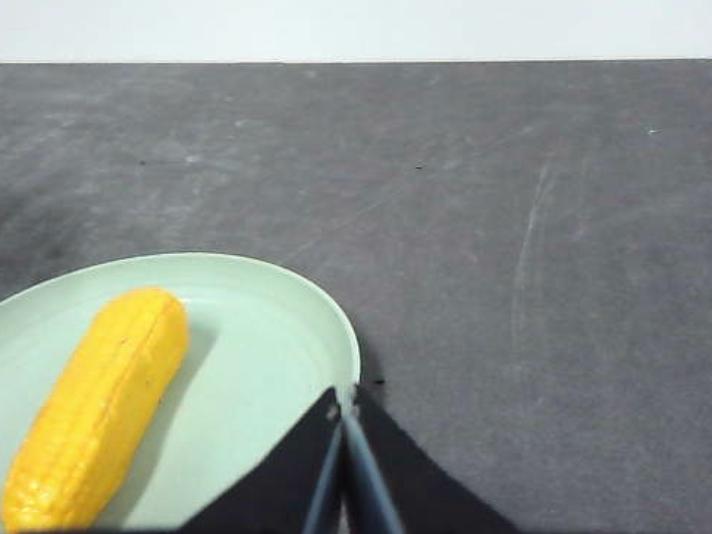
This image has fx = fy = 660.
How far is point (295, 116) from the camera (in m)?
0.627
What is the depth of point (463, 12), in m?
0.722
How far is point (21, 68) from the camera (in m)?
0.823
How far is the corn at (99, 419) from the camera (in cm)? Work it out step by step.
True size ≈ 4.0 cm
Endpoints: (50, 393), (141, 441)
Size in the image = √((141 − 50)² + (441 − 393)²) = 103 px
Distance = focal length × true size / size in the image = 660 × 4.0 / 103 = 25.6 cm
